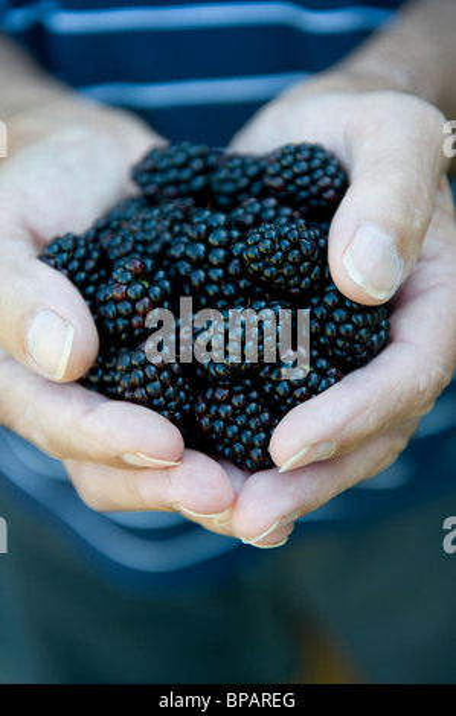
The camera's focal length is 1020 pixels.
What distance is the ripe black blackberry seen at (130, 299) from the camera at? Round it. Don't use digits. -> Ten inches
Does the ripe black blackberry seen at (130, 299) measure less than 0.3 inches from side to side? Answer yes or no. -> No
